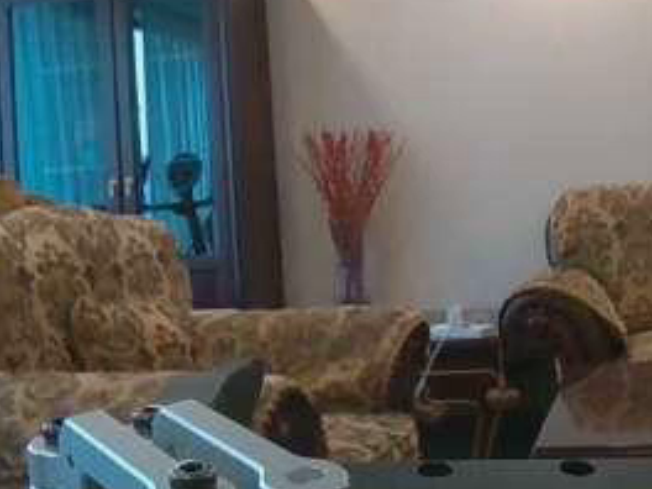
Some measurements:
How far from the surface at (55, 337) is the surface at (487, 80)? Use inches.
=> Roughly 89.5 inches in a straight line.
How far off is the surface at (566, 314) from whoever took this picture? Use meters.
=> The camera is 2.875 meters from the surface at (566, 314).
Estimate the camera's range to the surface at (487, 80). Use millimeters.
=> I'd estimate 3819 millimeters.
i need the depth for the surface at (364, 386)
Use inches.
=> Approximately 94.1 inches.
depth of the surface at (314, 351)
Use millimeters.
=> Somewhere near 2514 millimeters.
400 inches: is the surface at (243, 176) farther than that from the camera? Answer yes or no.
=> no
